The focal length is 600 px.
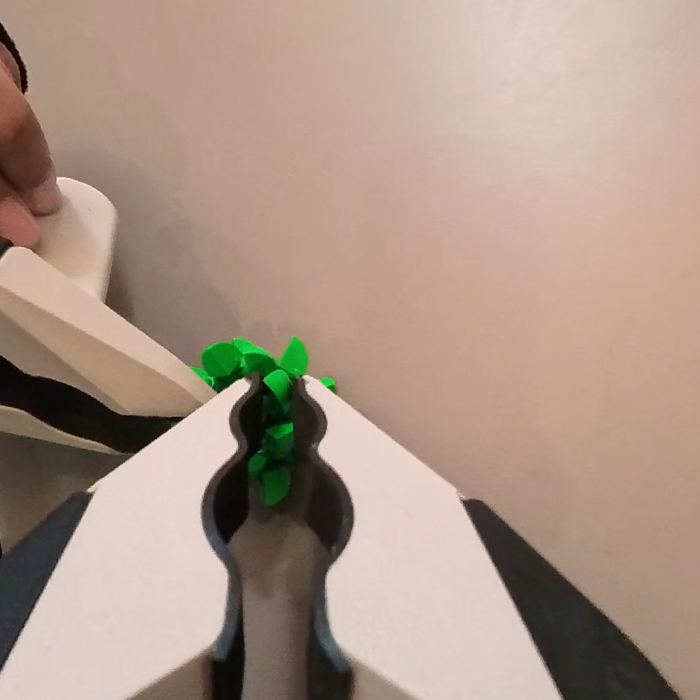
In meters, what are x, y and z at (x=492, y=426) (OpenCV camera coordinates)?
(0.037, 0.023, 0.165)

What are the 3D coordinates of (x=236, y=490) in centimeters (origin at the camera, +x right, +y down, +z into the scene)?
(-2.0, 2.5, 9.9)

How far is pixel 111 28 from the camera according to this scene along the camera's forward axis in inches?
10.82

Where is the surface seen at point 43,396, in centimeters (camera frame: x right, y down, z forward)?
(-8.9, 1.5, 16.3)

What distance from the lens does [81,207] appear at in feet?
0.528

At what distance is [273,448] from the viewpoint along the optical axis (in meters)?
0.157

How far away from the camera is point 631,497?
0.149 m

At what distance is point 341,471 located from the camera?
98 millimetres

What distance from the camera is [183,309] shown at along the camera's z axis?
0.216 metres

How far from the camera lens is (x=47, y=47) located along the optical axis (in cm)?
29.0

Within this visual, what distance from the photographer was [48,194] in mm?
156

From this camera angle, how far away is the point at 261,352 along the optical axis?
0.159 metres
